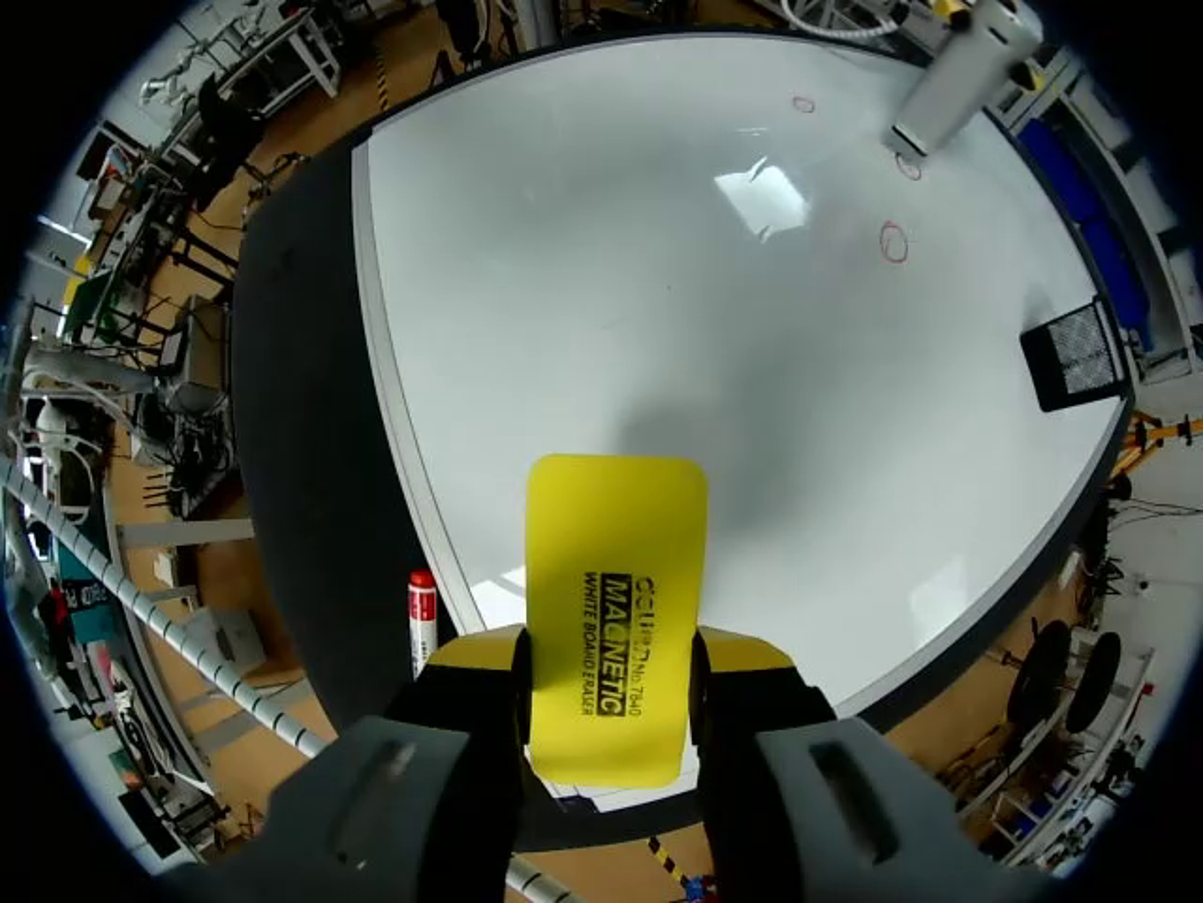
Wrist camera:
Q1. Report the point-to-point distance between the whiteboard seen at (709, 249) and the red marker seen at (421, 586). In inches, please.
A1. About 9.8 in.

